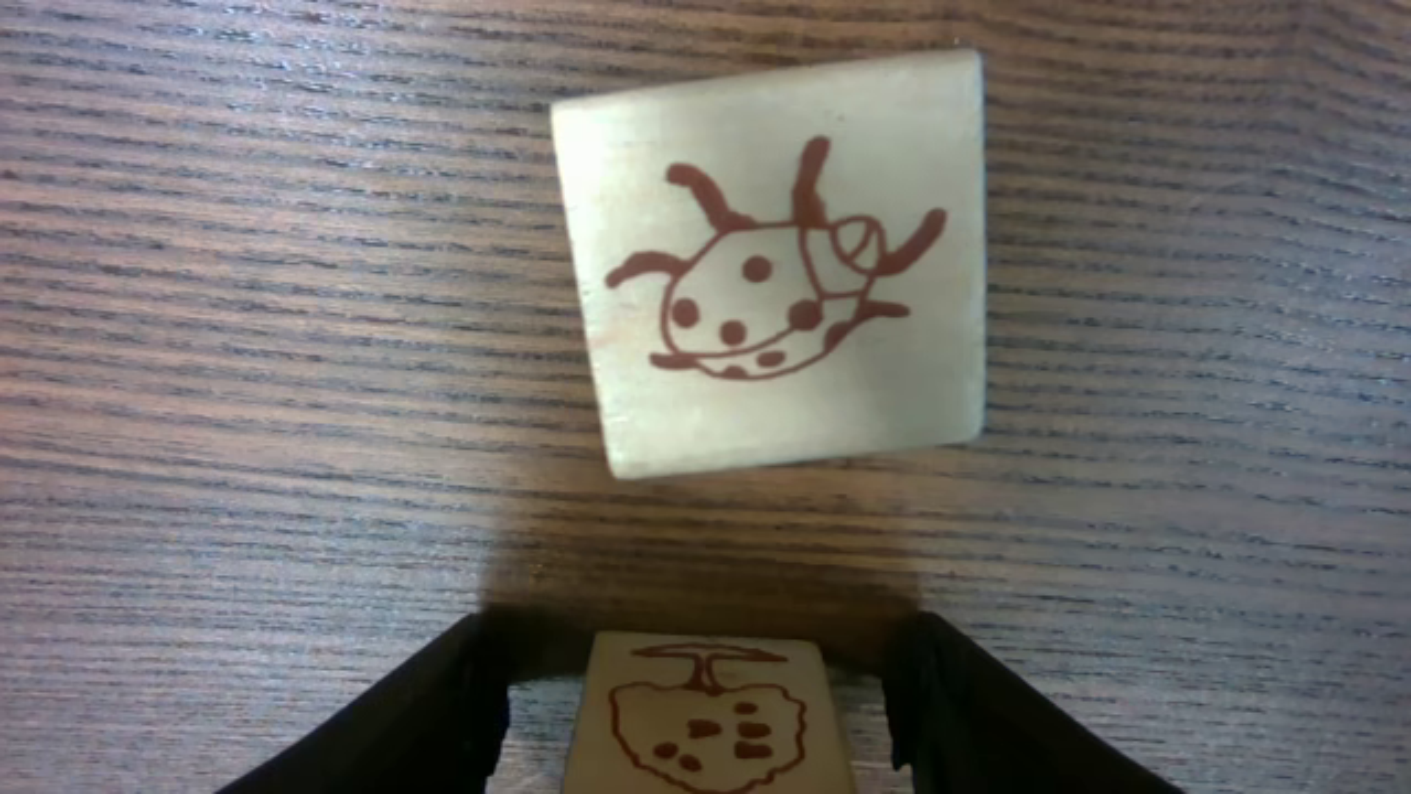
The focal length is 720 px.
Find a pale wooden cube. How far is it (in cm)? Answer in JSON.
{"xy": [777, 188], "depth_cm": 5.1}
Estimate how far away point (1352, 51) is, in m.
0.077
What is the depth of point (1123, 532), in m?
0.094
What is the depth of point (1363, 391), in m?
0.088
